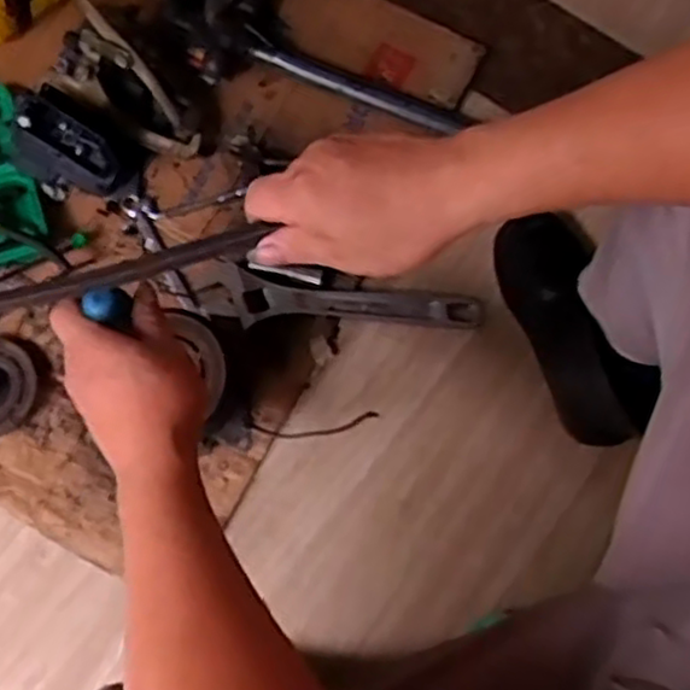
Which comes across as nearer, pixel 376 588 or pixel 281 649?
pixel 281 649

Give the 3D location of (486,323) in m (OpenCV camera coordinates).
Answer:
(0.148, -0.023, 0.901)

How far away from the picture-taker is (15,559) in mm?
807

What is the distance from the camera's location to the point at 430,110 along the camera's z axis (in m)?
0.926

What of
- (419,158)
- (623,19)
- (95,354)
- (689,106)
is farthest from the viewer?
(623,19)

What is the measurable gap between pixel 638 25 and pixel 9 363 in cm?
98.4

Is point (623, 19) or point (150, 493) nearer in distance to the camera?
point (150, 493)

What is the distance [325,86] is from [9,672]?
0.697 metres

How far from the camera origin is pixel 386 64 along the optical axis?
38.50 inches

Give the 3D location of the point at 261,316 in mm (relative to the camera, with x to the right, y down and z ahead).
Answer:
(-88, -30, 859)

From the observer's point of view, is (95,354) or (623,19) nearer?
(95,354)

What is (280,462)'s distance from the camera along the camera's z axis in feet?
2.865

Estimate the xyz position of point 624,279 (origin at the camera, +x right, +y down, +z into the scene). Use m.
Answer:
(0.226, -0.055, 0.701)

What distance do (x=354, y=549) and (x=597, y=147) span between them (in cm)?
54.8

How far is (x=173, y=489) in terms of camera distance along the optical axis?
0.432 m

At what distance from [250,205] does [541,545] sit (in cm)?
53.7

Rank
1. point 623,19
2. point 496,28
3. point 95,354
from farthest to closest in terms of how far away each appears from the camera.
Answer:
point 623,19 > point 496,28 > point 95,354

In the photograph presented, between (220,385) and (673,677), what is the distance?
40.1 cm

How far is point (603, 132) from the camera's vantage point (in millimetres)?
395

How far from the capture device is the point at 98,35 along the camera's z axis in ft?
2.809

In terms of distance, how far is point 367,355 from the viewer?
0.888 m

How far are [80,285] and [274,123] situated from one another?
578mm

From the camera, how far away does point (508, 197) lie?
415 mm
